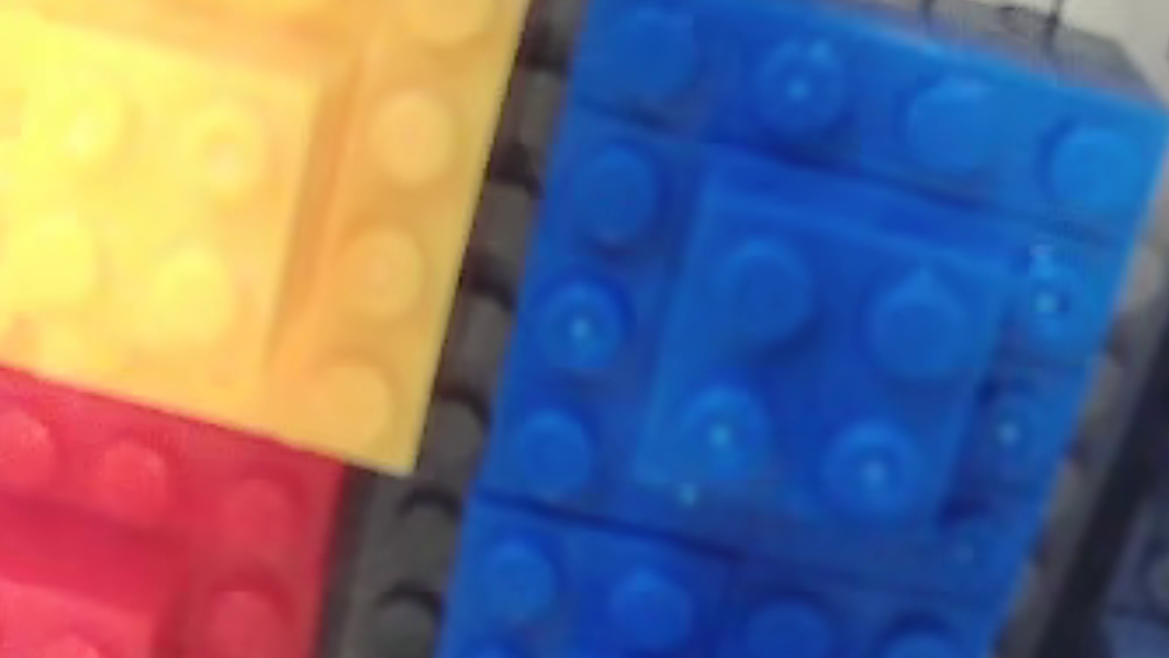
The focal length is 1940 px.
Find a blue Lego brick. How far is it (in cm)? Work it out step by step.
Position in the image: (705, 43)
Edges: (588, 8), (1161, 167)
Size in pixels = √((1161 - 588)² + (167 - 8)²) = 595 px
Real size ≈ 3.2 cm
Distance from the camera = focal length · real size / size in pixels = 1940 · 3.2 / 595 = 10.4 cm
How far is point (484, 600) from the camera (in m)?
0.108
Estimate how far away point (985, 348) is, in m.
0.095
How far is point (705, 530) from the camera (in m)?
0.109
